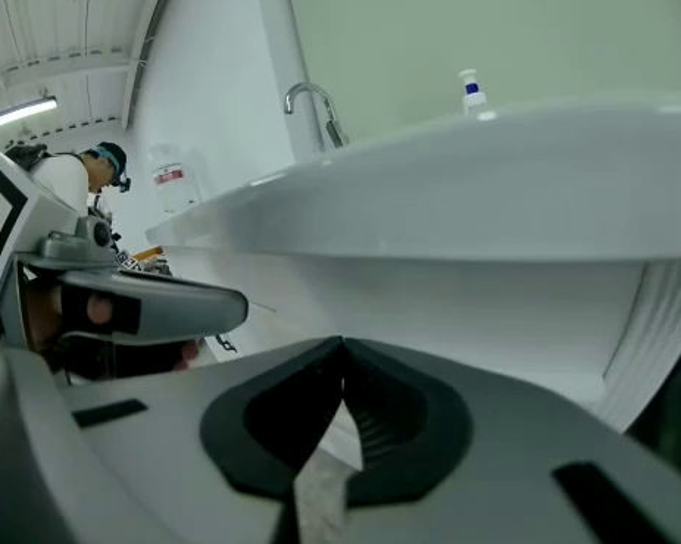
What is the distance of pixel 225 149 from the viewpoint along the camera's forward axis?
3.035 feet

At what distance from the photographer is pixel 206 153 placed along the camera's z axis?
1053 mm

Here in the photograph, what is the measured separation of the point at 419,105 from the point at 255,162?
0.69m

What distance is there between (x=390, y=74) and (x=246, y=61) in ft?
1.96

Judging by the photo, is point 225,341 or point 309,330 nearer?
point 309,330

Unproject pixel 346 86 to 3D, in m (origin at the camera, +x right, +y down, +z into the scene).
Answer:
(0.013, -0.633, 0.593)

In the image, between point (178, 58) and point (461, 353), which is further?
point (178, 58)

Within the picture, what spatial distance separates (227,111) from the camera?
79.7 cm

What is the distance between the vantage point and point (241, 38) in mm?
556

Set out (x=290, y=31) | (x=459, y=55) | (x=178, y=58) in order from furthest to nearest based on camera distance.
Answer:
(x=178, y=58), (x=290, y=31), (x=459, y=55)

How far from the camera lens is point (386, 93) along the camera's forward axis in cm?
54.1

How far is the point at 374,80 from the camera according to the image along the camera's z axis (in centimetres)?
53.5

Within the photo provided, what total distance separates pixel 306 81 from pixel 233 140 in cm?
44.1

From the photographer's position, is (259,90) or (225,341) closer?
(225,341)

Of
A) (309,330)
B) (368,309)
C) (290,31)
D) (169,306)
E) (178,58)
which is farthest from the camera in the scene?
(178,58)

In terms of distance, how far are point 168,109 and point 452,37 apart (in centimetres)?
193.8

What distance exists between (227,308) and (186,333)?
1.13 inches

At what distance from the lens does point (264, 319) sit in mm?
282

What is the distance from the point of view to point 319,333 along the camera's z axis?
8.33 inches

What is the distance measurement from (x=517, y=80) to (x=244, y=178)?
108.9 cm

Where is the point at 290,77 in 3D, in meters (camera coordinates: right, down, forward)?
(-0.201, -0.712, 0.620)

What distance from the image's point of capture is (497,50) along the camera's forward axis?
309mm

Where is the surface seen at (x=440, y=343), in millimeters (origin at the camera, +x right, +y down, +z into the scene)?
(62, 47, 132)
